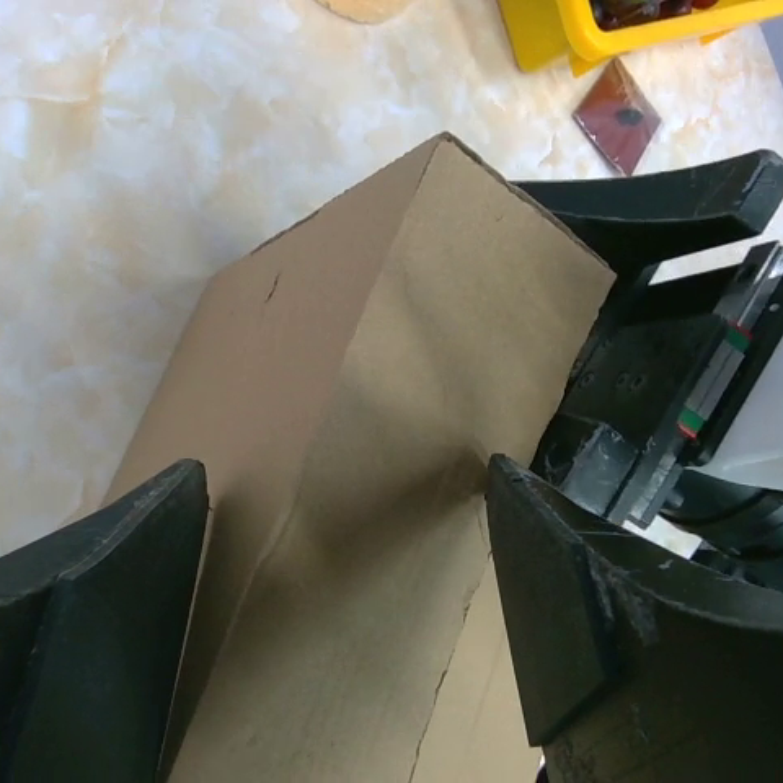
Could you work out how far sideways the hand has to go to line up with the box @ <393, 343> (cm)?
1.1 centimeters to the right
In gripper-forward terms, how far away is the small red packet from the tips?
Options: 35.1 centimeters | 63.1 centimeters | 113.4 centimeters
35.1 centimeters
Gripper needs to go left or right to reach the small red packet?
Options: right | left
right
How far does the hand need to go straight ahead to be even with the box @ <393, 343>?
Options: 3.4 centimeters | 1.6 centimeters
1.6 centimeters
